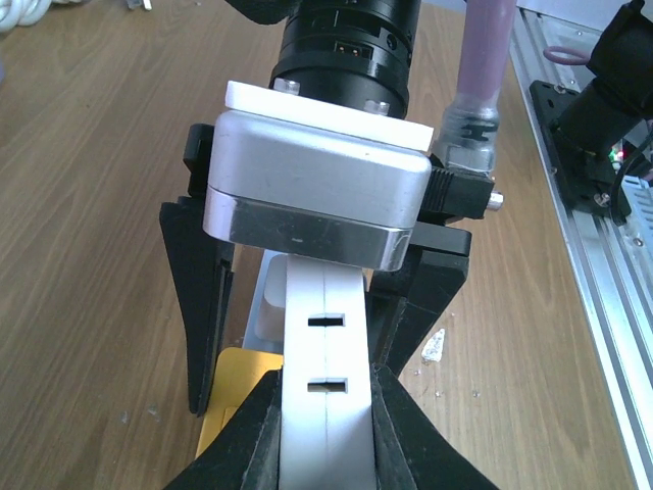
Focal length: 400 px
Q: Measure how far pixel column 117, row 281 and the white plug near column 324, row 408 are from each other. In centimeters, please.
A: About 22.3 centimeters, straight-line.
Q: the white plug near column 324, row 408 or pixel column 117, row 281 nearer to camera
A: Closer: the white plug near column 324, row 408
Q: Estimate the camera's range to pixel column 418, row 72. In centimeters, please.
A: Depth: 45.9 centimeters.
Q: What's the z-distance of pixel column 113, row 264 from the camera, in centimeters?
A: The depth is 25.9 centimeters.
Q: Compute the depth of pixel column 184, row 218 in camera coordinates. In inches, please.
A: About 5.0 inches from the camera.
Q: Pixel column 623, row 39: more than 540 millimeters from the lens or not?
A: nope
